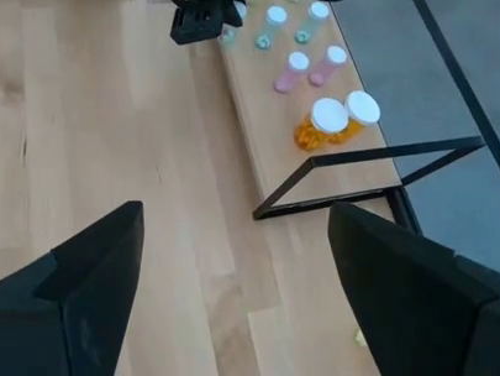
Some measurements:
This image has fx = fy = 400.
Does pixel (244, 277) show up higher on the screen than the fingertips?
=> No.
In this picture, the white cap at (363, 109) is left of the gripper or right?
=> Right.
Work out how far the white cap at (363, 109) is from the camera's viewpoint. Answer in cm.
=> 48.0 cm.
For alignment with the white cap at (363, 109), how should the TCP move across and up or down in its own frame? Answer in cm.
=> Right 19.3 cm and down 6.7 cm.
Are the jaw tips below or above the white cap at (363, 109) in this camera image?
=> Below.
